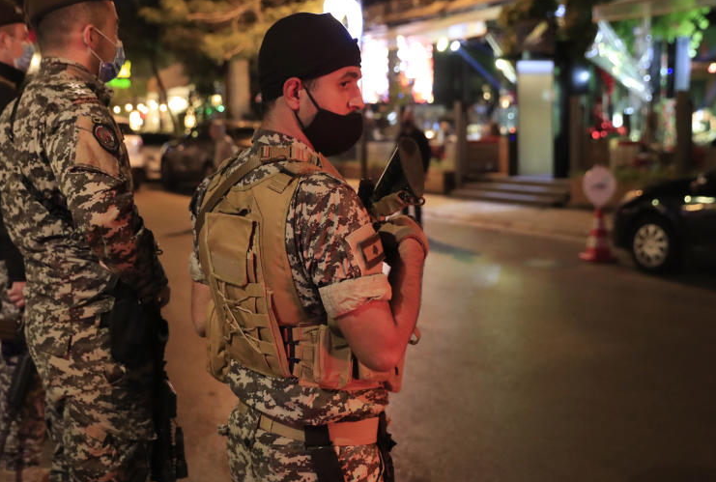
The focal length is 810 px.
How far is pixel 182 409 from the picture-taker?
4929 mm

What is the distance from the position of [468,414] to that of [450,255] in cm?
586

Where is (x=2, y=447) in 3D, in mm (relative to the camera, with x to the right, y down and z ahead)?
(-1414, 823, 3158)

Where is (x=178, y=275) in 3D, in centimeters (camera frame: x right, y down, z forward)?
(-201, 39, 897)

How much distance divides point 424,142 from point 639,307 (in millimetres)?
2592

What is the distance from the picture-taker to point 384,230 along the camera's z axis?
183 cm

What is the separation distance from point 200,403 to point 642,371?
3031 mm

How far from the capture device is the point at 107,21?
8.90ft

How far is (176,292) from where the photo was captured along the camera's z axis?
8240mm

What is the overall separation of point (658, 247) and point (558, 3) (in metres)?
11.2

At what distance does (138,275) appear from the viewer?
252 centimetres

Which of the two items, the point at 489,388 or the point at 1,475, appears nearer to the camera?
the point at 1,475

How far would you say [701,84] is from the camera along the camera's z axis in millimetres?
26130

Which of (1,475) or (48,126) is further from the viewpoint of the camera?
(1,475)

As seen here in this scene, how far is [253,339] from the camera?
1872mm

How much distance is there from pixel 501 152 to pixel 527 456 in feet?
51.6

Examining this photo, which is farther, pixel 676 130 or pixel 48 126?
pixel 676 130

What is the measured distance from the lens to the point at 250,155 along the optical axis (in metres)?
1.96

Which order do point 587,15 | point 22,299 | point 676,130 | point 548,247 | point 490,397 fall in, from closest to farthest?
point 22,299, point 490,397, point 548,247, point 676,130, point 587,15

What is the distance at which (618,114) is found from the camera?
22023 millimetres

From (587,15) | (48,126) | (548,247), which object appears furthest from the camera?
(587,15)

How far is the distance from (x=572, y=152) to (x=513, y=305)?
10.2m

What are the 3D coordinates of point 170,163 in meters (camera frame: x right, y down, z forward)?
(-4.57, -1.89, 19.53)
